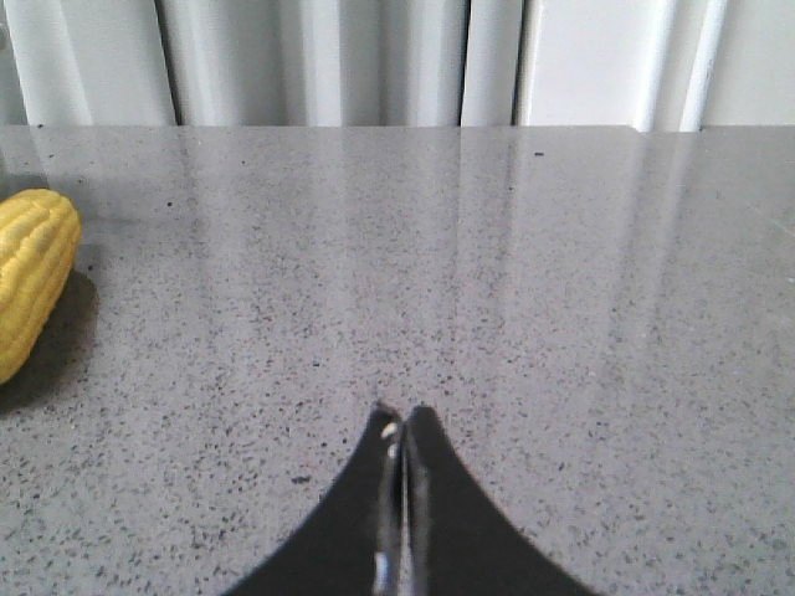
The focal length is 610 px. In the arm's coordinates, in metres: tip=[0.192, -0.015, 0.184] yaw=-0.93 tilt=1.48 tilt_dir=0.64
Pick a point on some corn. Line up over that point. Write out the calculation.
Corn: at (40, 220)
Where the gripper would land: below the picture
Offset right in the picture ≈ -0.170 m
Offset up in the picture ≈ 0.190 m
Picture right, in the arm's axes = (cos(yaw), sin(yaw)) = (cos(-0.93), sin(-0.93)) = (0.598, -0.802)
Picture up, in the arm's axes = (-sin(yaw), cos(yaw)) = (0.802, 0.598)
Move = offset right * picture right + offset up * picture up = -0.170 * (0.598, -0.802) + 0.190 * (0.802, 0.598) = (0.051, 0.250) m
Goal = tip + move = (0.192, -0.015) + (0.051, 0.250) = (0.243, 0.235) m
Distance to move = sqrt(0.051^2 + 0.250^2) = 0.255 m
Already lined up (within 0.02 m)? 0.255 >= 0.02, so no
